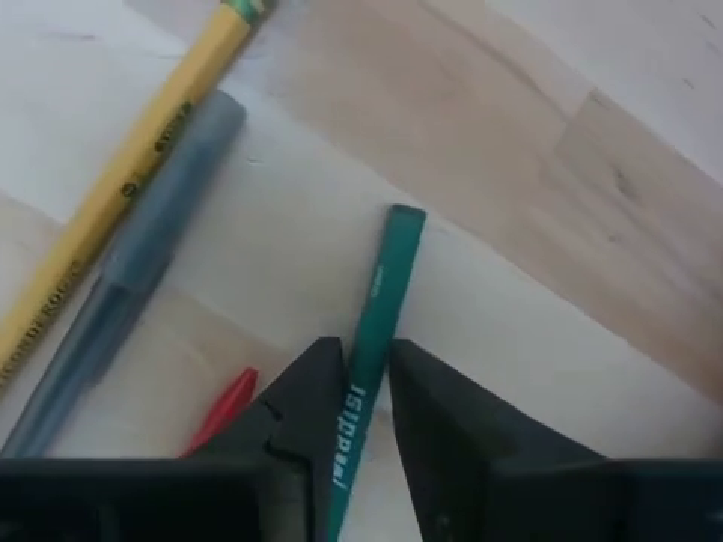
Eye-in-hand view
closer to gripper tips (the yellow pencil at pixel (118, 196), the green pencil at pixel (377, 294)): The green pencil
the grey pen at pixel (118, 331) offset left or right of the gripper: Left 1.9 in
